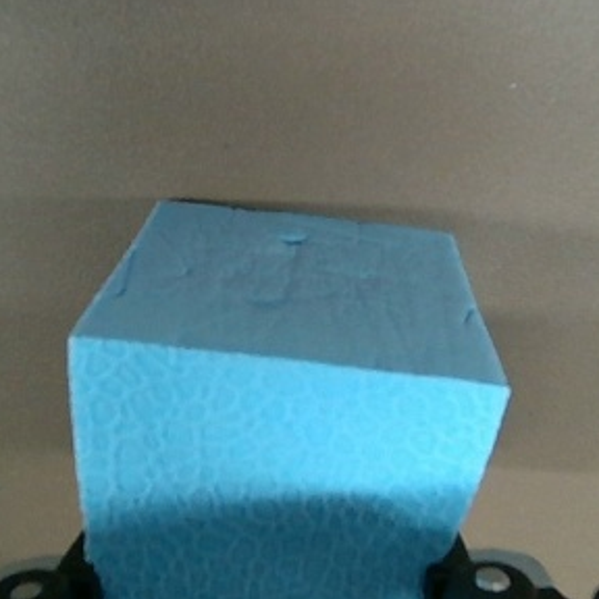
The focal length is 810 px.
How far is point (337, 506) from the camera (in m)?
0.116
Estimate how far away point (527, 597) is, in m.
0.114
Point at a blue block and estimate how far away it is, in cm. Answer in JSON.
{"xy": [288, 379], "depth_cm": 10.7}
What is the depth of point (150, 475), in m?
0.114
